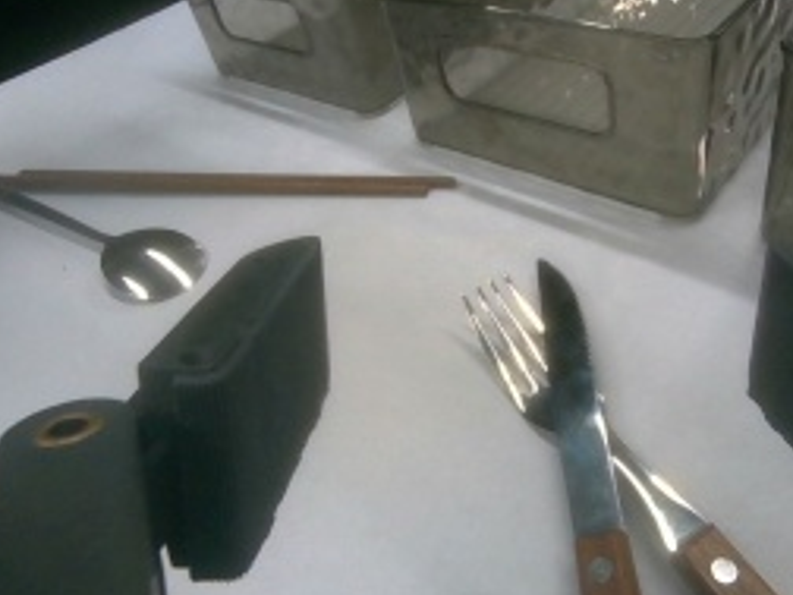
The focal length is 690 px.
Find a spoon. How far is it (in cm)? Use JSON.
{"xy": [152, 262], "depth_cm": 29.4}
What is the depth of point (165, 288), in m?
0.29
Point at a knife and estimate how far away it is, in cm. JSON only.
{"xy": [605, 565], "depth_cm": 16.3}
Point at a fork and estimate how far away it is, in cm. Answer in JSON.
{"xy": [706, 558], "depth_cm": 15.8}
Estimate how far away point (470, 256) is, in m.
0.27
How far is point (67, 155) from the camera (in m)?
0.39
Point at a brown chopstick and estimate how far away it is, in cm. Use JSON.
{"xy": [73, 181], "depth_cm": 36.5}
